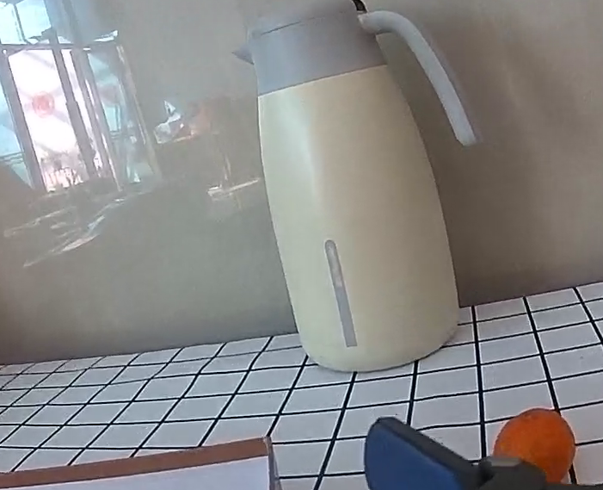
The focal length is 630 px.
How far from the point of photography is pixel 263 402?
46.9 cm

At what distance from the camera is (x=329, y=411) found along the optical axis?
0.43 m

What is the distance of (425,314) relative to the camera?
0.47 m

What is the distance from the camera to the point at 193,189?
62.4 cm

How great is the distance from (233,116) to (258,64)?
134 millimetres

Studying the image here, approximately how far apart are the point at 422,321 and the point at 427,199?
89 millimetres

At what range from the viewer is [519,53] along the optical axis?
524mm

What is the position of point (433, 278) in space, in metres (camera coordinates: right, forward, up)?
(0.099, 0.475, -0.024)

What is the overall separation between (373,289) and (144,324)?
1.019 feet

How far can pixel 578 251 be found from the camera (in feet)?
1.80

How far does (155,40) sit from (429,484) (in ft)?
1.87

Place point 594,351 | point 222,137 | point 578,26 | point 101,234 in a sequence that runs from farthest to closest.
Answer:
1. point 101,234
2. point 222,137
3. point 578,26
4. point 594,351

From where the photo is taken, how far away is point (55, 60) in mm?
625

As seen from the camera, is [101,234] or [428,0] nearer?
[428,0]

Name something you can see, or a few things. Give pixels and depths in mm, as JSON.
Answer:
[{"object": "small orange", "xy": [535, 443], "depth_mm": 283}]

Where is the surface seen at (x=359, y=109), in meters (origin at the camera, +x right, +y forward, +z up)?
(0.043, 0.444, 0.094)

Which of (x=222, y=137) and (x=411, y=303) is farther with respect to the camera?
(x=222, y=137)

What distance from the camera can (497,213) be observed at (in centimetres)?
56.0
